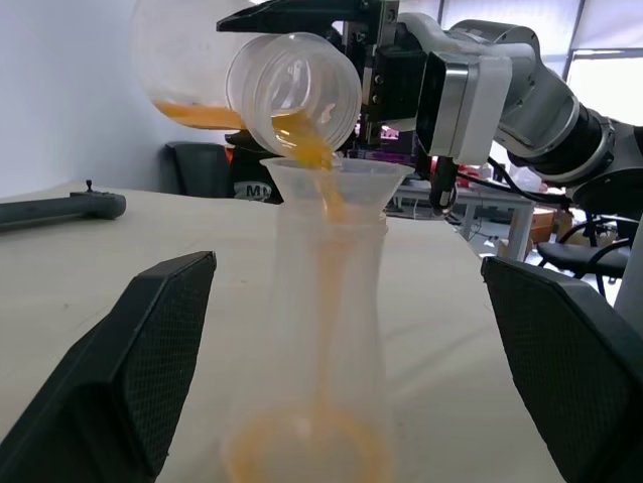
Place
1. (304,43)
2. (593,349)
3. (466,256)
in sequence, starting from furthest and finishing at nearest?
(466,256) → (304,43) → (593,349)

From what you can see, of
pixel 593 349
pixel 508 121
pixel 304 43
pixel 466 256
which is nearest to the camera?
pixel 593 349

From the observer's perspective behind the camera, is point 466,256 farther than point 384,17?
Yes

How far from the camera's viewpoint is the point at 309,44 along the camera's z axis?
16.6cm

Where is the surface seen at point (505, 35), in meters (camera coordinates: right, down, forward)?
(0.117, -0.131, 0.251)

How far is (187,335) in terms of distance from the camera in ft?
0.263

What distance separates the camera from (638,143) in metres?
0.301

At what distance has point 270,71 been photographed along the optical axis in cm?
16.6

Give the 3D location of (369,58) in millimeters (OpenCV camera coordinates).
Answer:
(23, -88, 191)

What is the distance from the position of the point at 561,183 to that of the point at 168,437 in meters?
0.343

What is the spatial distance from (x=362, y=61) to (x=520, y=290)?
0.149 meters

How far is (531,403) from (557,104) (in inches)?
10.15

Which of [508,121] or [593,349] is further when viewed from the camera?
[508,121]

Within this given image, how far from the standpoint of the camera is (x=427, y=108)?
0.620 ft

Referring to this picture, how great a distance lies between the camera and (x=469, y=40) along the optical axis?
0.752 feet

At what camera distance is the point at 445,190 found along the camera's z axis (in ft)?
0.833

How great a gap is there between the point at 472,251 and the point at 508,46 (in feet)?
1.301

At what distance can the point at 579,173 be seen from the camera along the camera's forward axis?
0.305 meters

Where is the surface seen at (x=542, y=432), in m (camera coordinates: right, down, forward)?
(0.042, 0.037, 0.076)

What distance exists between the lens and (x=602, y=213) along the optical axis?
32.7 cm

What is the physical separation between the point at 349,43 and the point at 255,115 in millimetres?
62

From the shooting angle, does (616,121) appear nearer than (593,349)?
No
